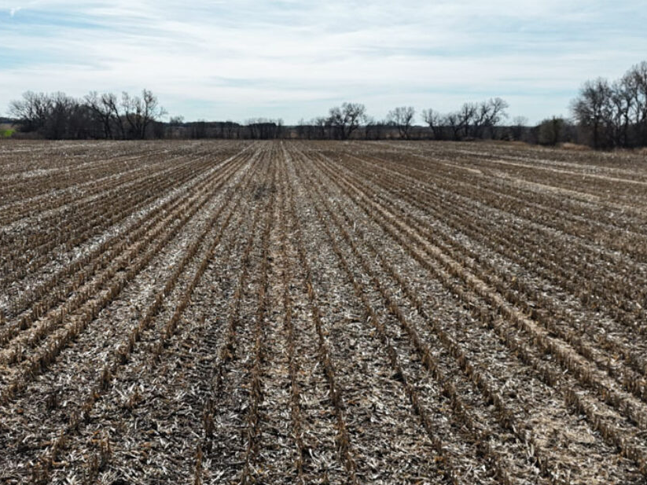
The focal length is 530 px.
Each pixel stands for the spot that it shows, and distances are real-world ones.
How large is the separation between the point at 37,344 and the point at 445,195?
69.1 ft

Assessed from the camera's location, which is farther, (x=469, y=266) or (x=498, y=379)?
(x=469, y=266)

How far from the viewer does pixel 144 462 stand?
4.95 m

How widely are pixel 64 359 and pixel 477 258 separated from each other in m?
10.0

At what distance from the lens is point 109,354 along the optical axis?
7.21 m

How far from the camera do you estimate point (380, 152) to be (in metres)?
67.5

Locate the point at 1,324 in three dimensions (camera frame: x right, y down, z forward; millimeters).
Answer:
(-5187, 1319, 7916)

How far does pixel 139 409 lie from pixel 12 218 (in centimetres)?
1369

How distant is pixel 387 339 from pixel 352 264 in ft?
15.3

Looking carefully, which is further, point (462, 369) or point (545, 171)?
point (545, 171)

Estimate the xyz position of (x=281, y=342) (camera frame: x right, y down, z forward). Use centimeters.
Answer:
(-66, 152, 802)

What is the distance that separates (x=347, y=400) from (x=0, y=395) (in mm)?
4123

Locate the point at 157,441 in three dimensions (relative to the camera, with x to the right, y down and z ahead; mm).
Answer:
(-1730, 2069, 5320)

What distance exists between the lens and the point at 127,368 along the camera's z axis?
270 inches

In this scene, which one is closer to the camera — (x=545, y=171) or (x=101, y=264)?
(x=101, y=264)

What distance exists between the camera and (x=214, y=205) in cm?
2144

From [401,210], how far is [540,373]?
14089 mm

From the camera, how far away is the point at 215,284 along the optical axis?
10.8m

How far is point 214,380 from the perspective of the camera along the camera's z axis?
264 inches

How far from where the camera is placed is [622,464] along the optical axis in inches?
220

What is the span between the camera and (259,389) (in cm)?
647

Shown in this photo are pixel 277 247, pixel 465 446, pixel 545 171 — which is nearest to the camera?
pixel 465 446

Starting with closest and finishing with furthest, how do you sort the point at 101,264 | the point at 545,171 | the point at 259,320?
the point at 259,320, the point at 101,264, the point at 545,171
